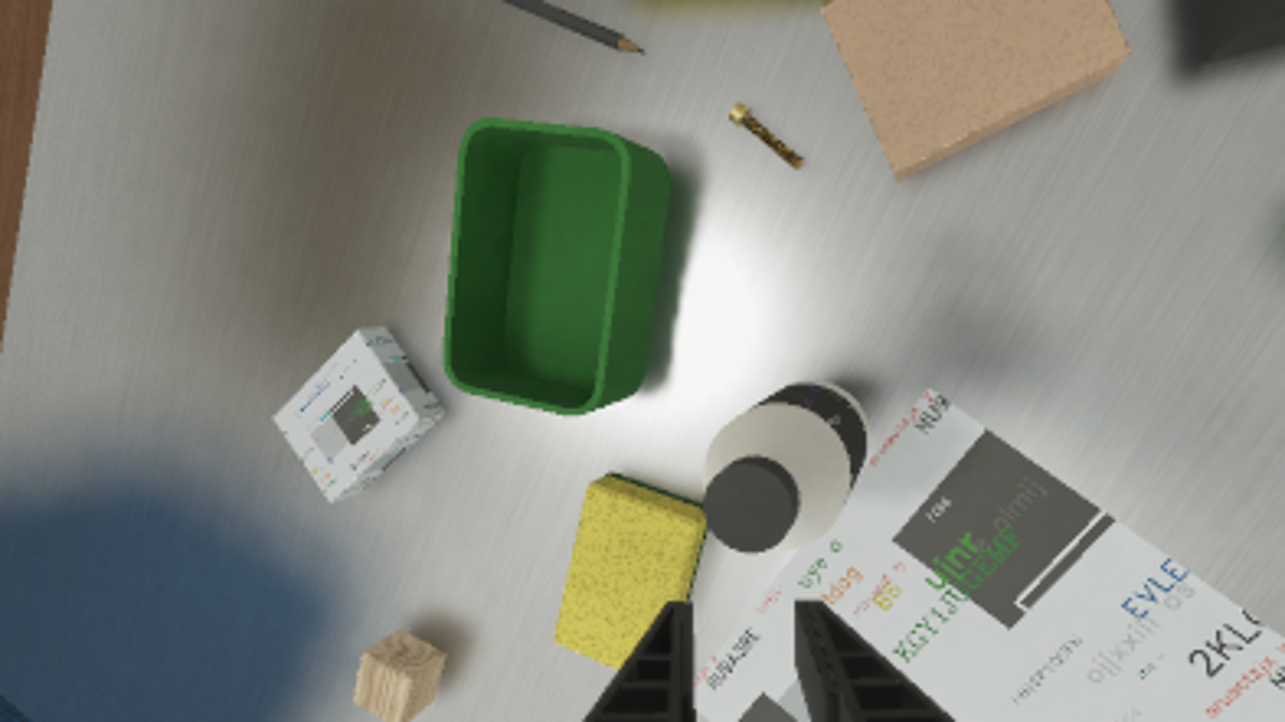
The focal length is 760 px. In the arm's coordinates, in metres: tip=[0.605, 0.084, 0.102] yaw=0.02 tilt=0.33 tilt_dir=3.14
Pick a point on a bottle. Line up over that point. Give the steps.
Bottle: at (786, 468)
Spot straight below the gripper: (831, 481)
Error right in the image ≈ -0.013 m
Error up in the image ≈ 0.008 m
Image right, in the arm's axes = (cos(yaw), sin(yaw)) = (cos(0.02), sin(0.02)) = (1.000, 0.020)
Image up, in the arm's axes = (-sin(yaw), cos(yaw)) = (-0.020, 1.000)
Move = error right × image right + error up × image up = -0.013 × (1.000, 0.020) + 0.008 × (-0.020, 1.000) = (-0.013, 0.008) m
New position = tip + move = (0.605, 0.084) + (-0.013, 0.008) = (0.592, 0.092) m
Distance to move = √((-0.013)² + 0.008²) = 0.015 m
Lined up before moving (within 0.02 m)? 0.015 < 0.02, so yes
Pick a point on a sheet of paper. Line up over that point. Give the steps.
Sheet of paper: at (1129, 713)
Spot straight below the gripper: (831, 481)
Error right in the image ≈ 0.119 m
Error up in the image ≈ -0.121 m
Image right, in the arm's axes = (cos(yaw), sin(yaw)) = (cos(0.02), sin(0.02)) = (1.000, 0.020)
Image up, in the arm's axes = (-sin(yaw), cos(yaw)) = (-0.020, 1.000)
Move = error right × image right + error up × image up = 0.119 × (1.000, 0.020) + (-0.121) × (-0.020, 1.000) = (0.121, -0.119) m
New position = tip + move = (0.605, 0.084) + (0.121, -0.119) = (0.726, -0.035) m
Distance to move = √(0.121² + (-0.119)²) = 0.170 m
Lined up before moving (within 0.02 m)? 0.170 ≥ 0.02, so no
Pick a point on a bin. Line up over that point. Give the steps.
Bin: at (554, 266)
Spot straight below the gripper: (831, 481)
Error right in the image ≈ -0.155 m
Error up in the image ≈ 0.082 m
Image right, in the arm's axes = (cos(yaw), sin(yaw)) = (cos(0.02), sin(0.02)) = (1.000, 0.020)
Image up, in the arm's axes = (-sin(yaw), cos(yaw)) = (-0.020, 1.000)
Move = error right × image right + error up × image up = -0.155 × (1.000, 0.020) + 0.082 × (-0.020, 1.000) = (-0.157, 0.079) m
New position = tip + move = (0.605, 0.084) + (-0.157, 0.079) = (0.448, 0.163) m
Distance to move = √((-0.157)² + 0.079²) = 0.176 m
Lined up before moving (within 0.02 m)? 0.176 ≥ 0.02, so no
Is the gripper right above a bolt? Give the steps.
Bolt: at (763, 135)
Spot straight below the gripper: (831, 481)
Error right in the image ≈ -0.044 m
Error up in the image ≈ 0.137 m
Image right, in the arm's axes = (cos(yaw), sin(yaw)) = (cos(0.02), sin(0.02)) = (1.000, 0.020)
Image up, in the arm's axes = (-sin(yaw), cos(yaw)) = (-0.020, 1.000)
Move = error right × image right + error up × image up = -0.044 × (1.000, 0.020) + 0.137 × (-0.020, 1.000) = (-0.047, 0.136) m
New position = tip + move = (0.605, 0.084) + (-0.047, 0.136) = (0.558, 0.220) m
Distance to move = √((-0.047)² + 0.136²) = 0.144 m
Lined up (within 0.02 m)? 0.144 ≥ 0.02, so no
